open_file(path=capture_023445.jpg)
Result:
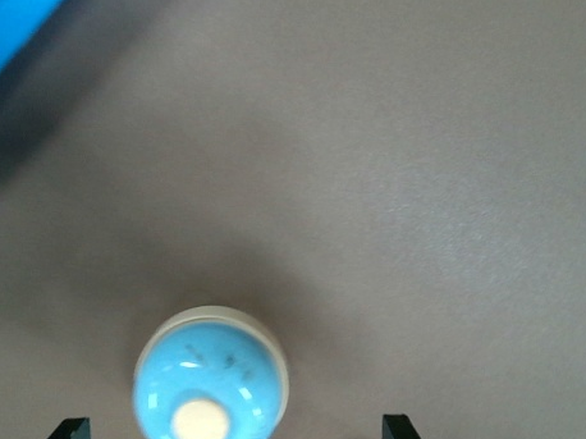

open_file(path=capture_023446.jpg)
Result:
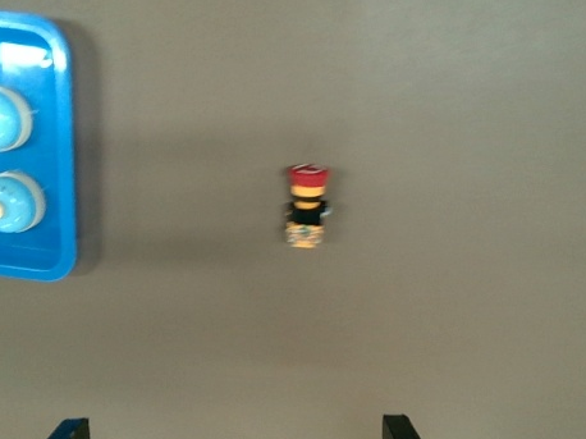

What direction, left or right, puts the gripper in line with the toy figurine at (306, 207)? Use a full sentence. The side of the gripper that the toy figurine at (306, 207) is on is the right.
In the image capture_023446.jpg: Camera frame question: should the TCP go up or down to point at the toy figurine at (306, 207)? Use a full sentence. To face the toy figurine at (306, 207) head-on, the arm should shift in its camera frame up.
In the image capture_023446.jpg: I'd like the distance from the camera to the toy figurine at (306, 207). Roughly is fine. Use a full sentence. The distance between the lens and the toy figurine at (306, 207) is 48cm.
